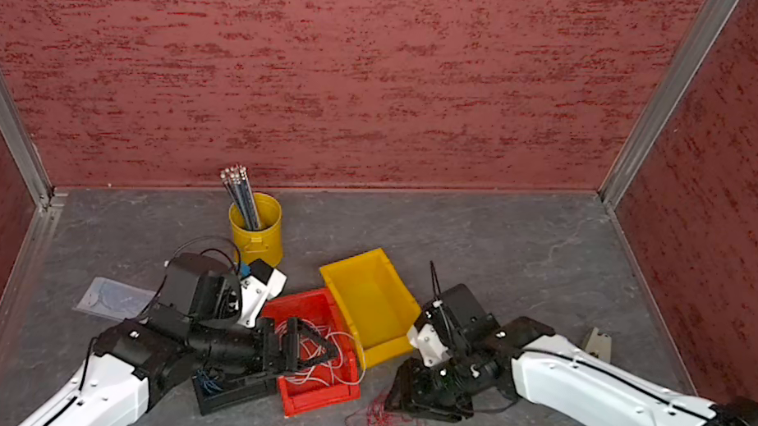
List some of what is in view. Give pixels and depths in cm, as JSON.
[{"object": "bundle of metal rods", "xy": [236, 177], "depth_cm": 101.1}]
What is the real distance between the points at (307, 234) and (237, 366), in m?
0.52
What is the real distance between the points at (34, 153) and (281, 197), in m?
0.50
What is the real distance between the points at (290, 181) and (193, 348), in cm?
67.5
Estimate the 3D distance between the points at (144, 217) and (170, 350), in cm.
66.3
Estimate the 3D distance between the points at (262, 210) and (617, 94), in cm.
68.7
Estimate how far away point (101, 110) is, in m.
1.11
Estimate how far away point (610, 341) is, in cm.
99.4
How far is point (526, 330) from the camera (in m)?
0.65
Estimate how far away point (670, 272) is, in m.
1.08
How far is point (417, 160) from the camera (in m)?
1.21
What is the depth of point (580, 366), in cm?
57.1
